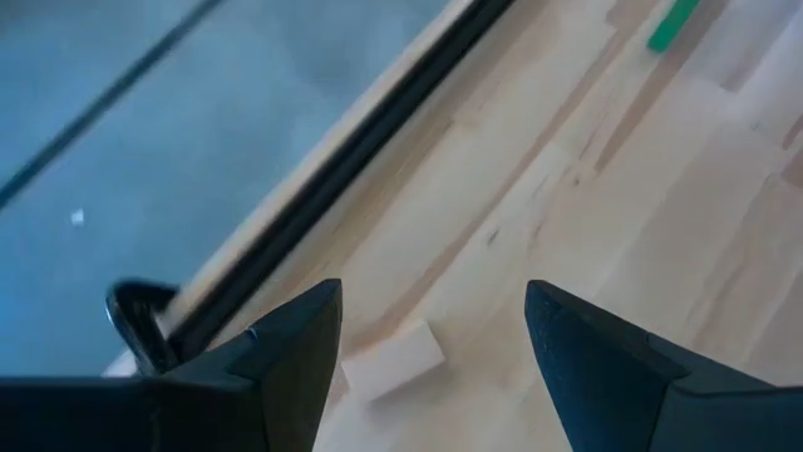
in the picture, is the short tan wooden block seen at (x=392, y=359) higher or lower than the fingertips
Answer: In the picture, the short tan wooden block seen at (x=392, y=359) appears lower than the fingertips.
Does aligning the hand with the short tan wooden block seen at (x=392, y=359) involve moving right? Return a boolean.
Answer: False
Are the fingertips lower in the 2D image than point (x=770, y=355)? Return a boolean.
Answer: False.
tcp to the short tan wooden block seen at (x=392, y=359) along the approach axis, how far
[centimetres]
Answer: Something like 12 centimetres.
